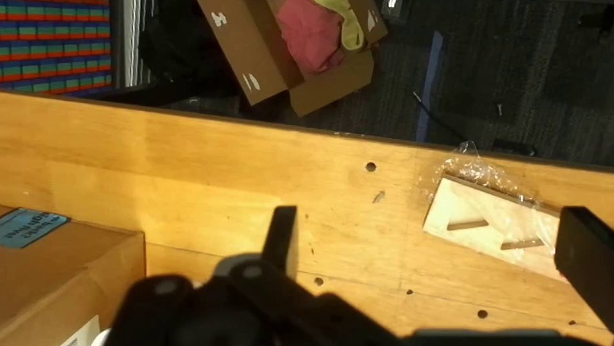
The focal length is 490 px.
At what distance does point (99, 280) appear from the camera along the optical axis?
0.458 m

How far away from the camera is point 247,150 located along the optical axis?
469 mm

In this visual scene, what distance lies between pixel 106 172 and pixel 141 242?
0.268 ft

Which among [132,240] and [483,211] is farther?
[132,240]

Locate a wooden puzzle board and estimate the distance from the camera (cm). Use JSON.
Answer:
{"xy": [488, 222], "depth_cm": 41.3}

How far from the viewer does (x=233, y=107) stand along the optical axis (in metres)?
1.472

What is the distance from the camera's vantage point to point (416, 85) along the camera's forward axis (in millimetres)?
1361

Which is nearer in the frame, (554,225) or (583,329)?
(554,225)

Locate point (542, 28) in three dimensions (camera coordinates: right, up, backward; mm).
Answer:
(619, 379, -1228)

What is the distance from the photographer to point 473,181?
0.416m

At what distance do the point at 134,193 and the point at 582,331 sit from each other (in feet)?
1.488

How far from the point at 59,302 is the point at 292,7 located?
106.6cm

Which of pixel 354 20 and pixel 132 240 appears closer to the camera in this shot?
pixel 132 240

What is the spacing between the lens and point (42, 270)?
43.9 centimetres

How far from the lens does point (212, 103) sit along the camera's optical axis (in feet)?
4.899

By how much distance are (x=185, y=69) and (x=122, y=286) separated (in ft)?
3.213

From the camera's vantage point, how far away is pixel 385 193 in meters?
0.443

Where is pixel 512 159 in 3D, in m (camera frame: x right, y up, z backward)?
(0.177, 0.012, -0.407)
